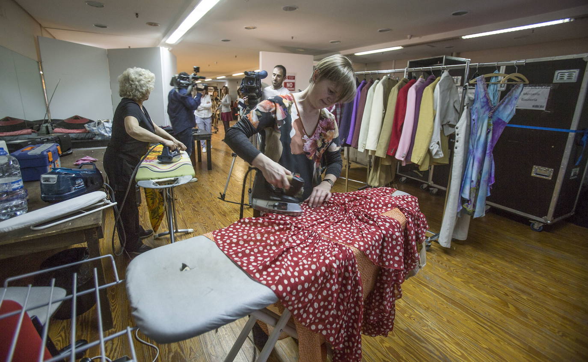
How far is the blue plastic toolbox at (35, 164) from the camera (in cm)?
166.7
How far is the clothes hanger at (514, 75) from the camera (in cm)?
201.2
